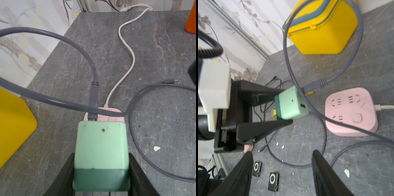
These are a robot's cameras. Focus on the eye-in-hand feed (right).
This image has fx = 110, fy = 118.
Is the gripper lined up with the green charger at (288,105) to within 1 inch?
(1) Yes (2) No
=> 1
Quick check: fingertips to the pink strip at (350,110), along the approach axis, how far?
(1) 5.5 inches (2) 33.2 inches (3) 18.2 inches (4) 10.0 inches
=> 1
What's the sideways correction so the jaws line up with the pink strip at (350,110)?
(1) left: 5.9 inches (2) right: 5.9 inches
=> 2
How far forward is the green charger at (288,105), measured from the fingertips along where the gripper points?
(1) 2.6 inches (2) 5.3 inches
=> 1
